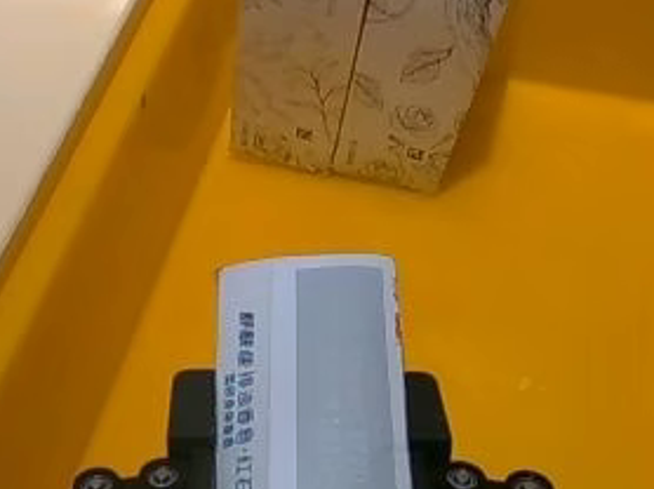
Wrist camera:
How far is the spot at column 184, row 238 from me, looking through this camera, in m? 0.299 meters
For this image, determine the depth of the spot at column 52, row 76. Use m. 0.346 meters
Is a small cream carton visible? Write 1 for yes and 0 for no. 1
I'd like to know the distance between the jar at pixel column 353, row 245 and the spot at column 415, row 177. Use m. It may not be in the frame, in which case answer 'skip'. skip
